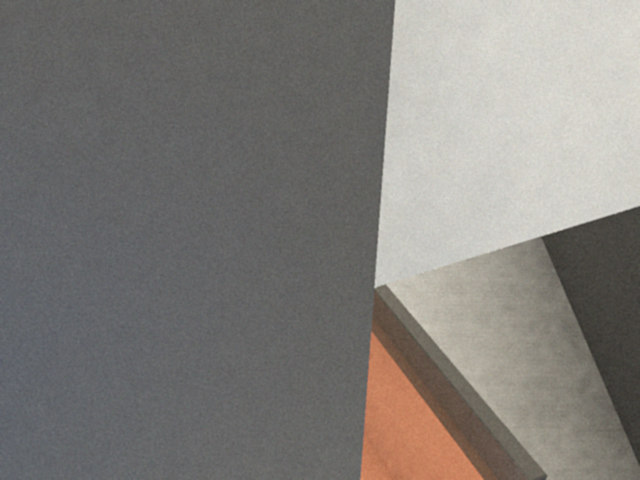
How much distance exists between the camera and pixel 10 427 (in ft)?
0.590

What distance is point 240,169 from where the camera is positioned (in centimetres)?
16.7

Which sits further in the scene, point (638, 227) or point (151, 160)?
point (638, 227)

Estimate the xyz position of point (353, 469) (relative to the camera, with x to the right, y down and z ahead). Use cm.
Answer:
(1.2, 8.5, 26.2)

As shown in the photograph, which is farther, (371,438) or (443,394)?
(371,438)

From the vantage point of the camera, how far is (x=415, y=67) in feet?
0.669

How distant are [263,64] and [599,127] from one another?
0.496 ft

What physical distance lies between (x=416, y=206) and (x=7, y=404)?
13.6 cm

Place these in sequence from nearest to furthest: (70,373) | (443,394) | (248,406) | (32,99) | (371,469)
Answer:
1. (32,99)
2. (70,373)
3. (248,406)
4. (443,394)
5. (371,469)

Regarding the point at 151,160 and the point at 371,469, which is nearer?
the point at 151,160

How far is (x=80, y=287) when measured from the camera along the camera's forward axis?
0.166m

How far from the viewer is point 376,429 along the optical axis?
57.0cm

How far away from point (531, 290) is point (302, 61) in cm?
66.6

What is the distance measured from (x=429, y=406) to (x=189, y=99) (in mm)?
364

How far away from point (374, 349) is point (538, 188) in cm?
29.4

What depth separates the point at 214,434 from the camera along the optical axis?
0.709 ft

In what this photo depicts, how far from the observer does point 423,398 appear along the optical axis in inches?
18.75

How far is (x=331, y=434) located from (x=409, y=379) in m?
0.255

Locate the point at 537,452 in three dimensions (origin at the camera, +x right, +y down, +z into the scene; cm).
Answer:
(18.6, 18.2, 60.1)

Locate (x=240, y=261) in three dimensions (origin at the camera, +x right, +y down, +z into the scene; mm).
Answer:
(-21, 6, 183)

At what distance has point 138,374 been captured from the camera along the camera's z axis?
7.43 inches

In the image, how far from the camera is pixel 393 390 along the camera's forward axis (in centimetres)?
51.8

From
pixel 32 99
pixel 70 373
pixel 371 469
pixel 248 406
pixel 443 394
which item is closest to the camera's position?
pixel 32 99
